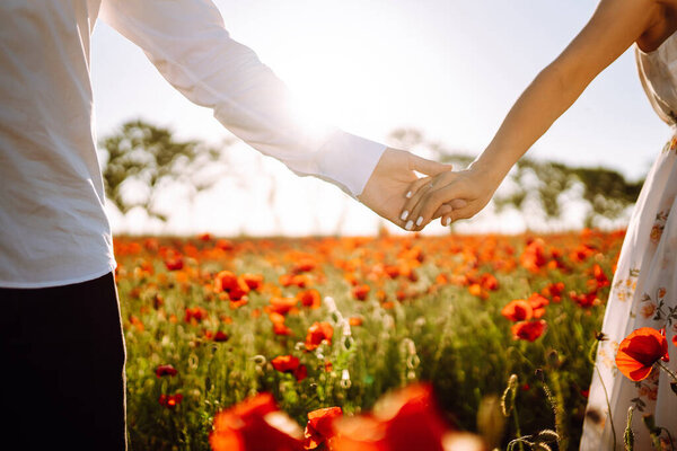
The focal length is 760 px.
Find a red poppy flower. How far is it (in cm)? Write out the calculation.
Location: (640, 353)
Endpoints: (623, 373), (659, 332)
Apparent size = sqrt((659 - 623)^2 + (373 - 332)^2) = 55 px
Physical size ≈ 6.9 cm
Distance from the camera = focal length * physical size / apparent size = 760 * 6.9 / 55 = 95.3 cm
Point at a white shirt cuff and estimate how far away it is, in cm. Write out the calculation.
Location: (349, 161)
Endpoints: (317, 169), (385, 149)
Apparent size = sqrt((385 - 317)^2 + (169 - 149)^2) = 71 px
Physical size ≈ 10.8 cm
Distance from the camera = focal length * physical size / apparent size = 760 * 10.8 / 71 = 115.6 cm
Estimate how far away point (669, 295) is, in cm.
110.6
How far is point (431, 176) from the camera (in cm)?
130.3
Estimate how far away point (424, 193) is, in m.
1.26
